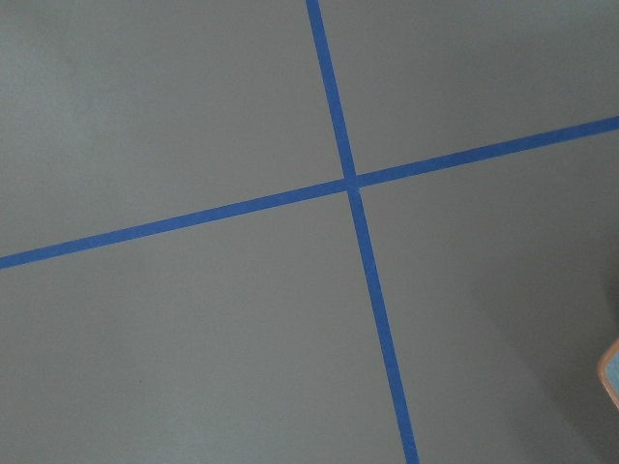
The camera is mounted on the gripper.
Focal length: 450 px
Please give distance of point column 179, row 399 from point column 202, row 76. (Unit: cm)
26.8 cm
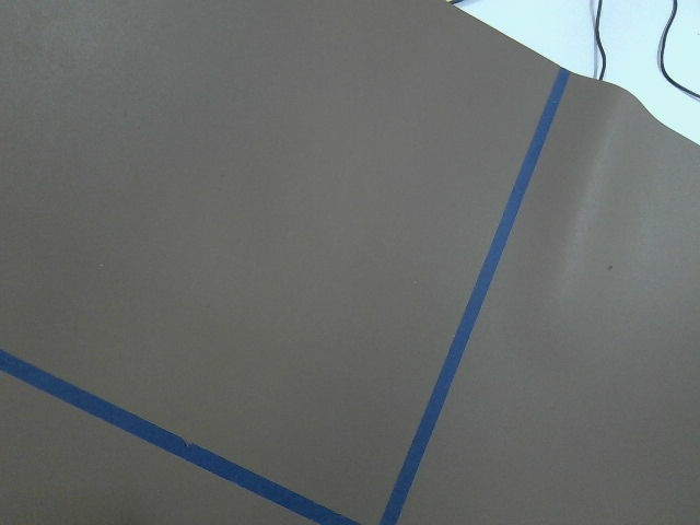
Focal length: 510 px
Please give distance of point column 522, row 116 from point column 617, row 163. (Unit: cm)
9.0 cm
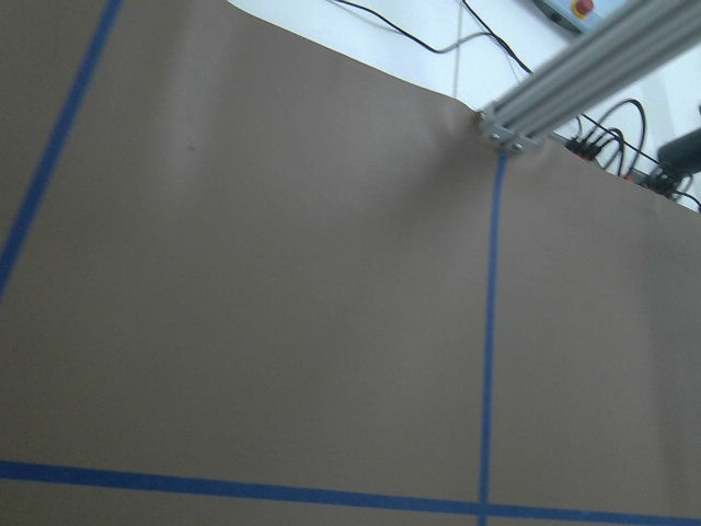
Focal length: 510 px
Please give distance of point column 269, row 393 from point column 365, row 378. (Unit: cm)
8.1 cm
